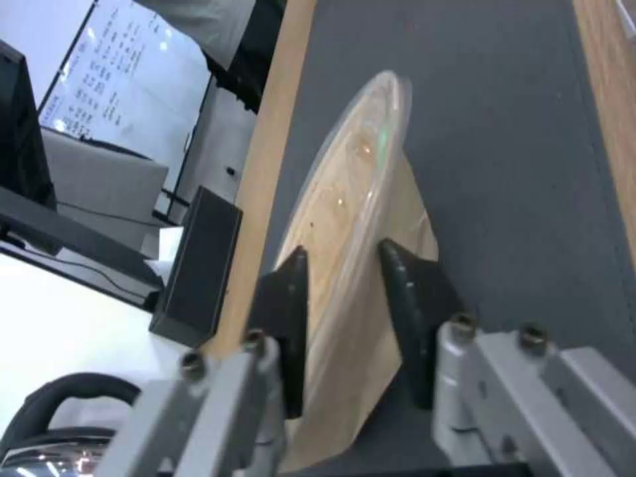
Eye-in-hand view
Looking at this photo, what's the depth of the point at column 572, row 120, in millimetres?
158 millimetres
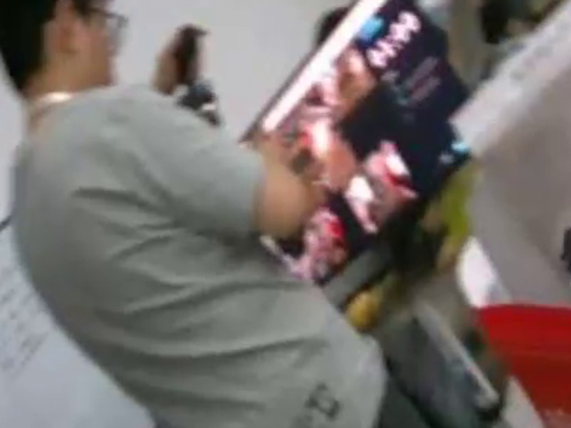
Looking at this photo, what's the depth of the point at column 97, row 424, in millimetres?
2581 millimetres
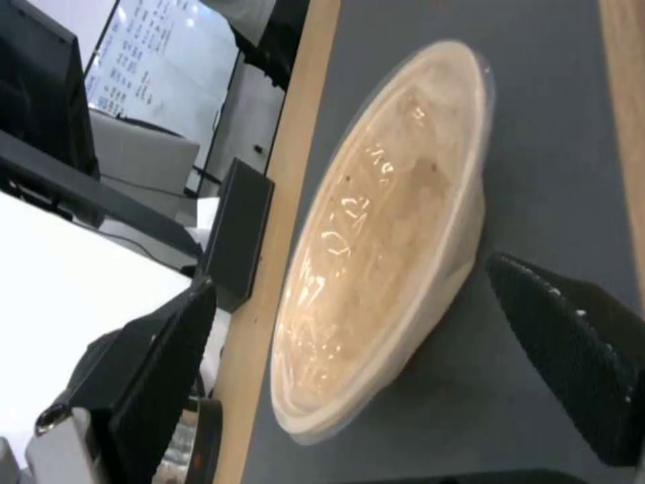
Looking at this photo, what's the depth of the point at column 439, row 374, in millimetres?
202 millimetres
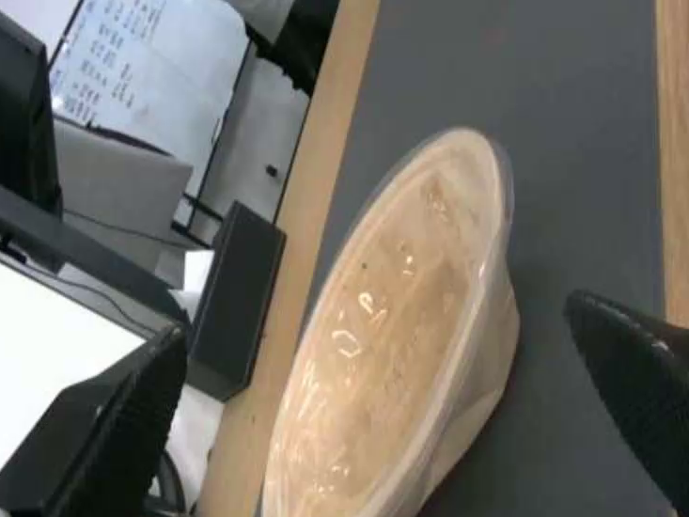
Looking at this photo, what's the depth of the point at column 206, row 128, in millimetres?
2717 millimetres
